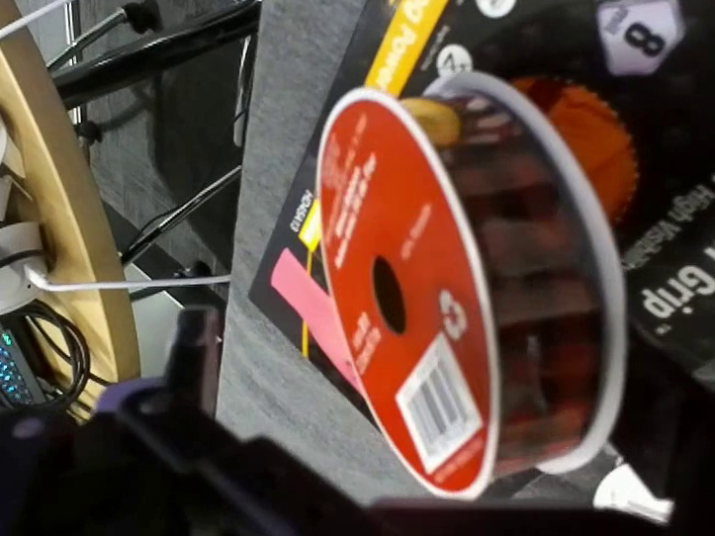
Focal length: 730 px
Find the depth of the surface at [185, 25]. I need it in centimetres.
110.3 cm

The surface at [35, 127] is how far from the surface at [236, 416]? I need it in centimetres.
25.0 cm

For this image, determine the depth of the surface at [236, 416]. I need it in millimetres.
503 mm

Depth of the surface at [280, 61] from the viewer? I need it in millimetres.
325 mm

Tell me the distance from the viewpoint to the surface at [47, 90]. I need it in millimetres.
494 mm

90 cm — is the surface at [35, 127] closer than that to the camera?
yep

